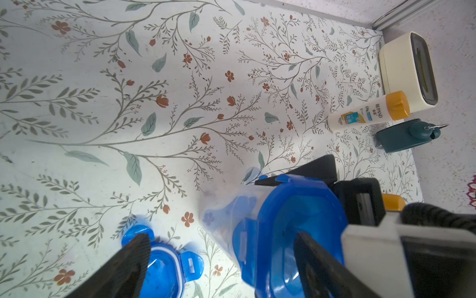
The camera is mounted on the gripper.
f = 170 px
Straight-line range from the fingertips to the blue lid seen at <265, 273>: 2.7cm.
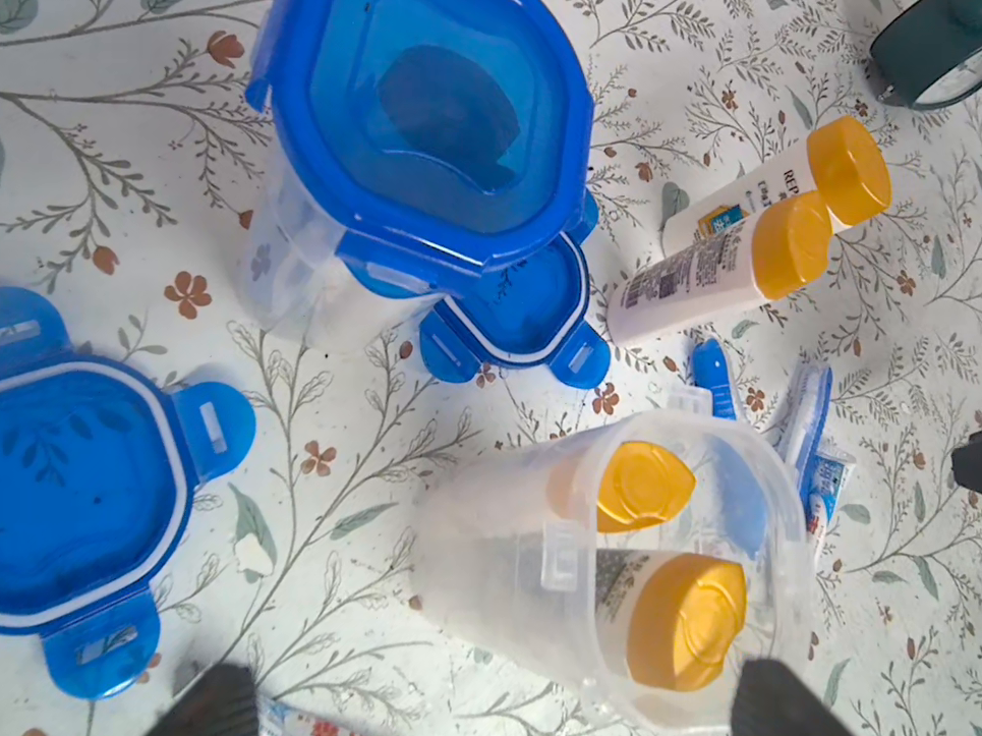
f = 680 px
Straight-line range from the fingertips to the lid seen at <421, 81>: 13.7cm.
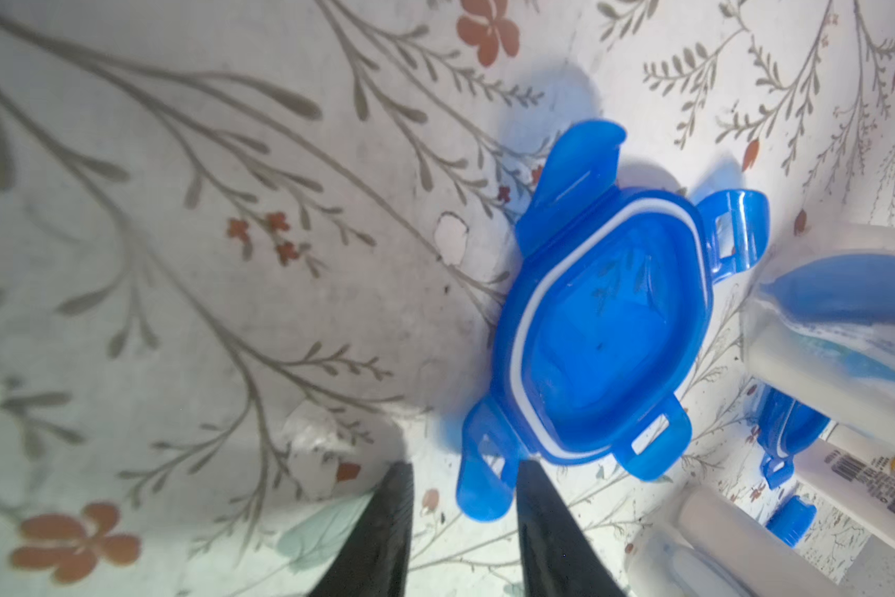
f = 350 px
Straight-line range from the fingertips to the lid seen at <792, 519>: 29.4cm.
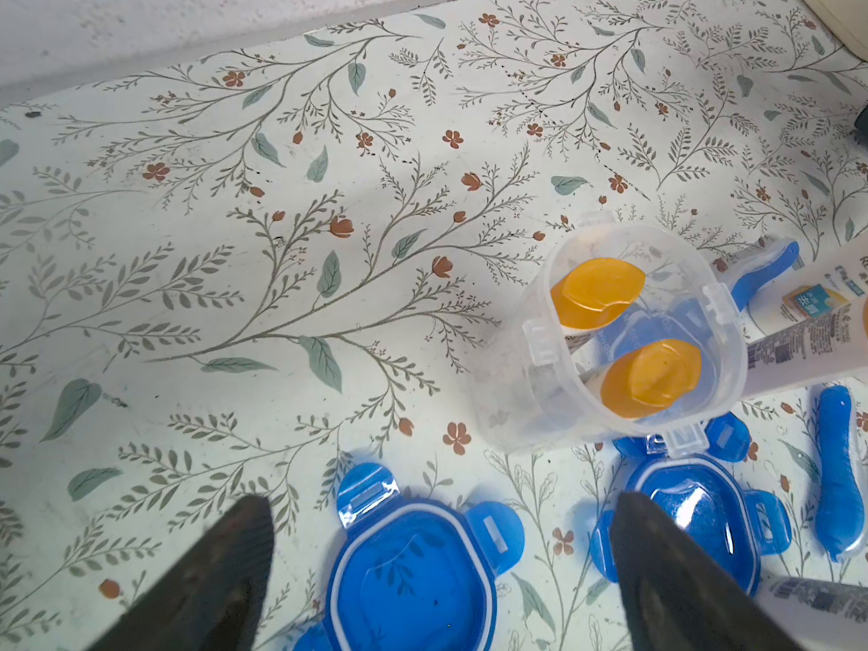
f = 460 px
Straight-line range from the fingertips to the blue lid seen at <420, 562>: 17.5cm.
